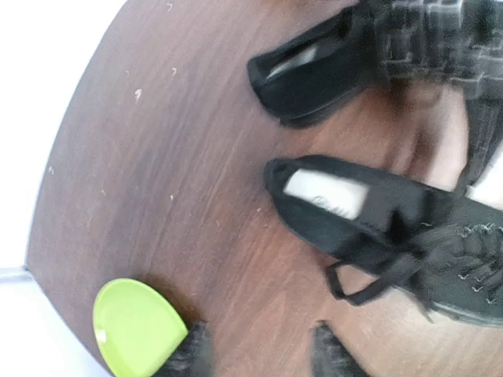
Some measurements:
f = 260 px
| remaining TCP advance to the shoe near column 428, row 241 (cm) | 4.0 |
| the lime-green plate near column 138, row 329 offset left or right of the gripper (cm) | left 13.6 |
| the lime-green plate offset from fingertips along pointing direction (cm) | 10.2 |
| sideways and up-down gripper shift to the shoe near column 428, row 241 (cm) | right 9.1 / up 1.4 |
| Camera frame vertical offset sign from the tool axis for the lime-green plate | down |
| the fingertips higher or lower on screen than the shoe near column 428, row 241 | lower |
